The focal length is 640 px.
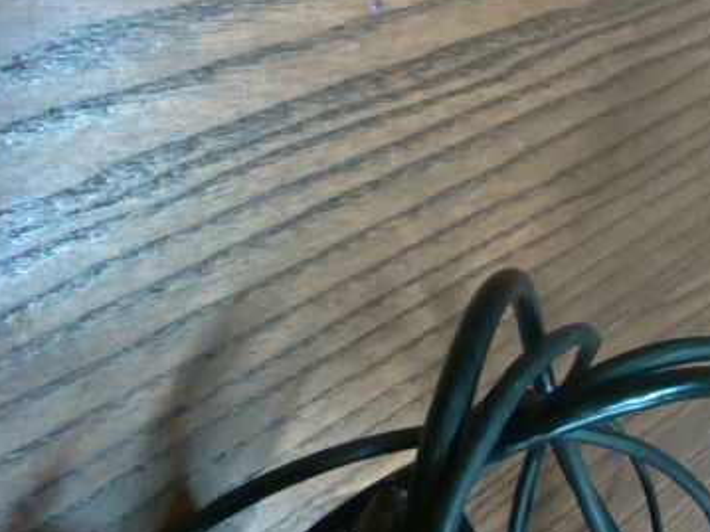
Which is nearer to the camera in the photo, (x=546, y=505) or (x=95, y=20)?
(x=95, y=20)

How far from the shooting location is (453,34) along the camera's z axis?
0.15m

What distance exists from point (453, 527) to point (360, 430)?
0.07 m

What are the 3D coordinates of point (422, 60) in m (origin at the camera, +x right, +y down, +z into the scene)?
(0.016, -0.046, 0.146)

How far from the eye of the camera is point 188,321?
121mm

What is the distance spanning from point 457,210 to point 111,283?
3.16 inches

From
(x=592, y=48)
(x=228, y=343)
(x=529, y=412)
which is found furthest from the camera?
(x=592, y=48)

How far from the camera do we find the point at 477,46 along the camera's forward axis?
15.5 centimetres

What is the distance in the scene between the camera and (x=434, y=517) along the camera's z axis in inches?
3.11

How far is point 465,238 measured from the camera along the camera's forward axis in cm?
15.8

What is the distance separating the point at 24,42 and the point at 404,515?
0.09 metres

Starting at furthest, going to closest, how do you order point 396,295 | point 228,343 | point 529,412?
point 396,295
point 228,343
point 529,412

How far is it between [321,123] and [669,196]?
13.7 cm

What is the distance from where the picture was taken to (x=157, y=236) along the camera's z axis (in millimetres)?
117

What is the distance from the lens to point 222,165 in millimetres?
123

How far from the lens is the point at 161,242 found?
0.386ft

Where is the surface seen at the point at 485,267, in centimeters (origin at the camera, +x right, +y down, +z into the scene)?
(3.4, 0.1, 16.3)

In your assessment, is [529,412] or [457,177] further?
[457,177]

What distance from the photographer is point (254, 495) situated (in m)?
0.13

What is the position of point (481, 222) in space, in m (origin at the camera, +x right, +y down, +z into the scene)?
(0.032, -0.011, 0.161)

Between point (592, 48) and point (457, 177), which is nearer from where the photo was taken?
point (457, 177)

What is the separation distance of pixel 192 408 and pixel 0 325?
0.115 ft

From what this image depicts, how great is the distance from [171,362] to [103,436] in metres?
0.02
